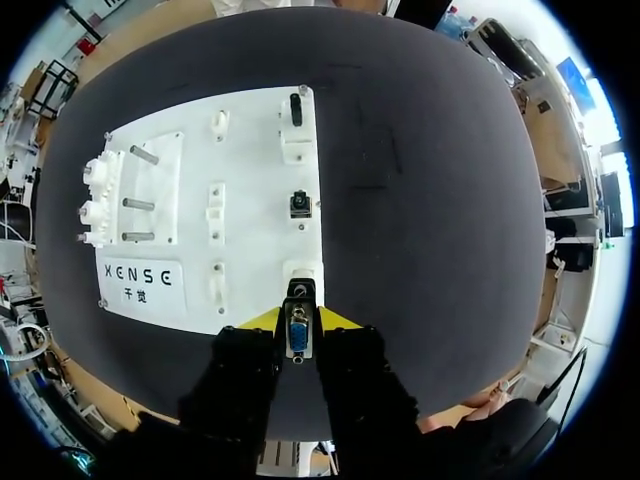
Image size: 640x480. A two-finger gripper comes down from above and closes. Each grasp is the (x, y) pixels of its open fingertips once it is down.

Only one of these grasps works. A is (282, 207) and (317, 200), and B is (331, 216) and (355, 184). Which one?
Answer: A

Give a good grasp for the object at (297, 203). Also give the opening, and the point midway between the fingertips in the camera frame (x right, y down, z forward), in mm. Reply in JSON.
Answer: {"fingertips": [[278, 209], [323, 206]], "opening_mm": 38, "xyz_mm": [-6, -22, 179]}

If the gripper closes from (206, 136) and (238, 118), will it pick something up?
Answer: Yes

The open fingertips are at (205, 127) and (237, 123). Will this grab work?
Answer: Yes

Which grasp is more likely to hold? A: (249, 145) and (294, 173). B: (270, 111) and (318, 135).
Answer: B

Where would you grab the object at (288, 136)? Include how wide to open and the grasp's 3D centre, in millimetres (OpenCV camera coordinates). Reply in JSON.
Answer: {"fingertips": [[276, 117], [316, 122]], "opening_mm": 35, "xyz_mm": [-10, -97, 161]}

